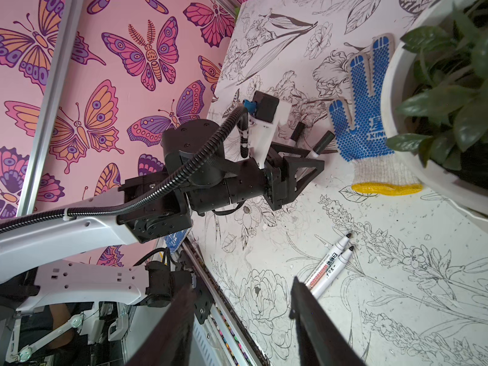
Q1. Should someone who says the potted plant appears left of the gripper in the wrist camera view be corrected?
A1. yes

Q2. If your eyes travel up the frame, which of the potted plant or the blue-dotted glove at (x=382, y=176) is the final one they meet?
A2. the potted plant

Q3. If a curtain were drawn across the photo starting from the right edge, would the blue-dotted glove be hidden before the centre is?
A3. yes

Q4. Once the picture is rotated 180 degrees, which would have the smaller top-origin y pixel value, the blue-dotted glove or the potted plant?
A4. the blue-dotted glove

